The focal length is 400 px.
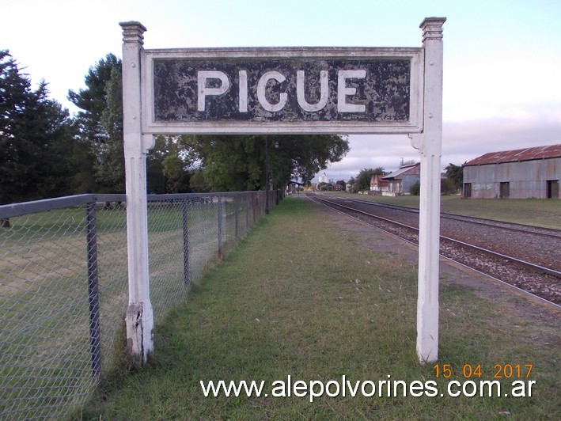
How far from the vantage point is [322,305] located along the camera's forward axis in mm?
5464

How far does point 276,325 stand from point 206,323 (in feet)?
2.76

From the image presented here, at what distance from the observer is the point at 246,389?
3.24 meters

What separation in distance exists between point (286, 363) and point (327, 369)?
1.25ft

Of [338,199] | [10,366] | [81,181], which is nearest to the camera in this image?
[10,366]

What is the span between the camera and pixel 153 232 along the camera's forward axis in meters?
8.75

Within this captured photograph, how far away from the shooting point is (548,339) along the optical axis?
4298 millimetres

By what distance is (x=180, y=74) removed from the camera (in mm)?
3735

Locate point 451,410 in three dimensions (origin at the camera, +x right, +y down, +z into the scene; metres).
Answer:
(1.26, 1.47, 2.95)

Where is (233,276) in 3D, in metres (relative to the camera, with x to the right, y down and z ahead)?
(-0.84, 1.19, 7.23)

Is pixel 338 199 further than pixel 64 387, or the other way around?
pixel 338 199

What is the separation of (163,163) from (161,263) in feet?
105

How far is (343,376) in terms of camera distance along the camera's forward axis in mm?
3390

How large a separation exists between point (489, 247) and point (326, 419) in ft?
33.9

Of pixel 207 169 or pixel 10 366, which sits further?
pixel 207 169

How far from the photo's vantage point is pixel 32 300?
587cm

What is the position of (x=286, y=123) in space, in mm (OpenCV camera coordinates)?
(51, -801, 3707)

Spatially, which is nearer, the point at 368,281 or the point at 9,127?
the point at 368,281

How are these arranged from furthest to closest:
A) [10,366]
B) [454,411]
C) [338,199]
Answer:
1. [338,199]
2. [10,366]
3. [454,411]

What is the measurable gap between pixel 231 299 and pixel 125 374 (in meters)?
2.38

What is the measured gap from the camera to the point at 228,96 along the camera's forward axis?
12.2 ft

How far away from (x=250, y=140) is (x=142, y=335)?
88.4ft

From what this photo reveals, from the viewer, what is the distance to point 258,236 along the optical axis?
13579mm
